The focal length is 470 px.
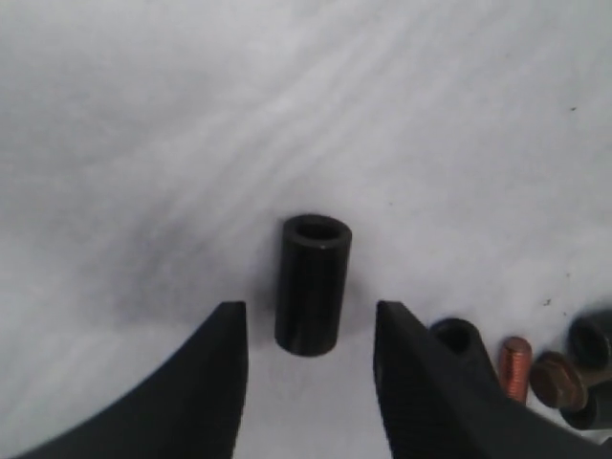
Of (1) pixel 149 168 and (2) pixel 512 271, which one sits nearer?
(1) pixel 149 168

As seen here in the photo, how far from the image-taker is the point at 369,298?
0.139 m

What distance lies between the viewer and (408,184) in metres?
0.128

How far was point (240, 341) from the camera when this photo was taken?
0.355ft

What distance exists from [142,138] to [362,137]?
52 mm

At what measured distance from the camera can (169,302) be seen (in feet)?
0.402

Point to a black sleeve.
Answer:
(314, 283)

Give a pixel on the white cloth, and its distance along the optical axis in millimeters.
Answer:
[143,116], 103 millimeters

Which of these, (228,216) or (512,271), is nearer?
(228,216)

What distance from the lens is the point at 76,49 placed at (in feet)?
0.312

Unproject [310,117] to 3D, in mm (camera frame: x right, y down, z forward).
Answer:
(1, -22, 113)

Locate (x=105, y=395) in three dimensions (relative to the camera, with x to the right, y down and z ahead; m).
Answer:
(-0.054, 0.050, 0.128)

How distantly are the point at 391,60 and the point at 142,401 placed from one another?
3.50 inches

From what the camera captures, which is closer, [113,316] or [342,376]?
[113,316]

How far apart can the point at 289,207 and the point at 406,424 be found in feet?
0.185

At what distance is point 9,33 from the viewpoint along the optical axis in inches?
3.59

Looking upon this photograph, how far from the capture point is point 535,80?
12.5cm

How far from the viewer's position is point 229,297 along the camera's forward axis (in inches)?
4.99

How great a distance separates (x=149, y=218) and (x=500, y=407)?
83 millimetres
